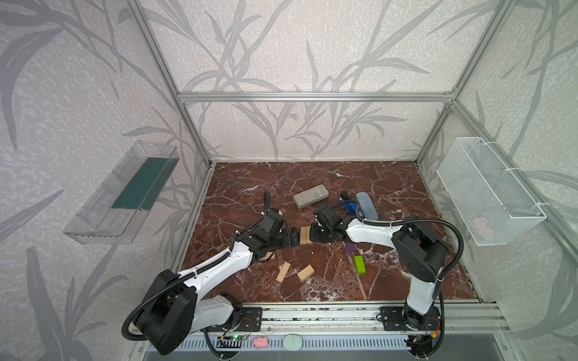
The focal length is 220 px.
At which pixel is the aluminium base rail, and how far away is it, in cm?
(308, 319), 76.3 cm
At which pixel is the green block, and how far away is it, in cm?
(359, 260), 86.9 cm
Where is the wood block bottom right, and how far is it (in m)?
(309, 270), 0.838 m
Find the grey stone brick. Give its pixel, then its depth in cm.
(302, 199), 103.9 cm
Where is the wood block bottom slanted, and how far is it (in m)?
(286, 266), 0.863 m
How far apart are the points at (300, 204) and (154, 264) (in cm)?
62.0
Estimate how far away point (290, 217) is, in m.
1.02
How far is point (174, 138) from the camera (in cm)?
98.3
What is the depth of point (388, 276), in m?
0.85
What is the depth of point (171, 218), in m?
0.96
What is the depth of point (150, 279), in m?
0.82
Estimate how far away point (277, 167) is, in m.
1.22
